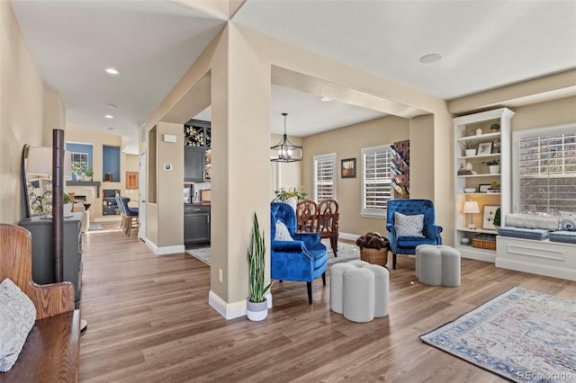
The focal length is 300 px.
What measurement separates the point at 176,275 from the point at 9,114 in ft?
8.26

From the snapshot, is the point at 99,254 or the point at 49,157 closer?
the point at 49,157

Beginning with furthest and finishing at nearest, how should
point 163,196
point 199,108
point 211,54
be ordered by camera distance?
1. point 163,196
2. point 199,108
3. point 211,54

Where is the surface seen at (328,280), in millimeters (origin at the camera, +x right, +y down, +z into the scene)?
(524, 1145, 3828)

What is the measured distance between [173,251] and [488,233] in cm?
546

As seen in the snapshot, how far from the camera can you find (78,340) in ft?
5.17

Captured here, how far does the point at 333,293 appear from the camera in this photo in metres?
2.85

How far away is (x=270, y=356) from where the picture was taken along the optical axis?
2084mm

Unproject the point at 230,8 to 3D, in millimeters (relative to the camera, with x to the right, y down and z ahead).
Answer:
(-515, -1651, 2699)

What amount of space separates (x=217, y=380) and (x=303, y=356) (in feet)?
1.97

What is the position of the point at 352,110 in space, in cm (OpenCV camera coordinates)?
(125, -158, 580)

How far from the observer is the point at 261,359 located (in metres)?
2.05

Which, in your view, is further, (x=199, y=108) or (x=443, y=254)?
(x=199, y=108)

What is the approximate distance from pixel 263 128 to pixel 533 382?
2732mm

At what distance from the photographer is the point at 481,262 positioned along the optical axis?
4.74 meters

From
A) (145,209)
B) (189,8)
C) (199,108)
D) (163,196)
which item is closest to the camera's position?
(189,8)

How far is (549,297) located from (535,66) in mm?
2797

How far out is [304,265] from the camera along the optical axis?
3.04 meters

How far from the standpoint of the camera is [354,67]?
149 inches

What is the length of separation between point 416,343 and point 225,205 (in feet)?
6.28

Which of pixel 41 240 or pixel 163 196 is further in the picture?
pixel 163 196

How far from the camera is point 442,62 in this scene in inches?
144

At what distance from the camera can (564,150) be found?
169 inches
